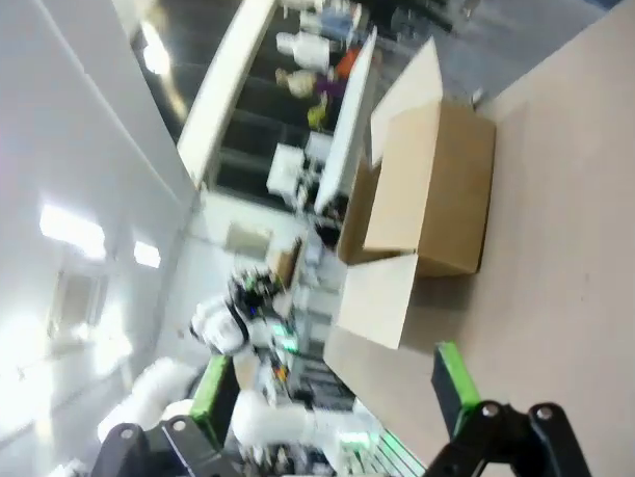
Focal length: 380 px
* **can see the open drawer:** No.
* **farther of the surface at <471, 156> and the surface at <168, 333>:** The surface at <168, 333>.
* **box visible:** Yes.
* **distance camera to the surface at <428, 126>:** 0.52 metres.
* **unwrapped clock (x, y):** Not visible.
